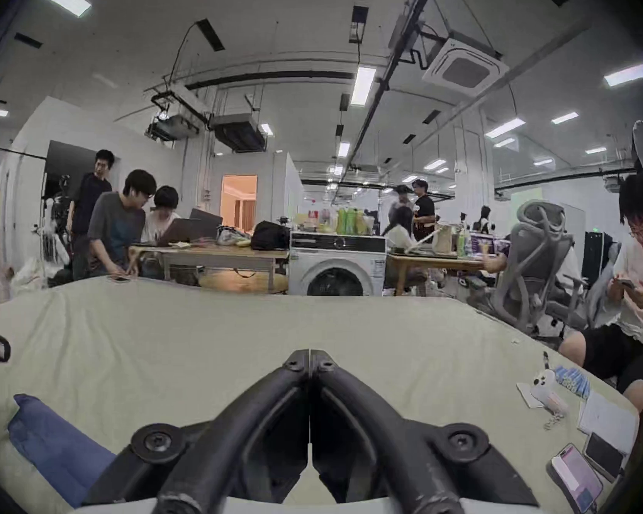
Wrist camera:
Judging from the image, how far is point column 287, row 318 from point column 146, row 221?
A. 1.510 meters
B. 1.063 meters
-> A. 1.510 meters
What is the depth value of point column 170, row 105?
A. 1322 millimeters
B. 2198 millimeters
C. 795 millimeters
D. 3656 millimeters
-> D. 3656 millimeters
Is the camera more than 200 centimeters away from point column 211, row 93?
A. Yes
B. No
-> A. Yes
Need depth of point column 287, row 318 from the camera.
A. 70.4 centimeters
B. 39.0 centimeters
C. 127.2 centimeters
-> A. 70.4 centimeters
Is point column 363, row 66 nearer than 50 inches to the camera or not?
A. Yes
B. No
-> B. No
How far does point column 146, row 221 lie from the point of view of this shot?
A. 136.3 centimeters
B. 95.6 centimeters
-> A. 136.3 centimeters
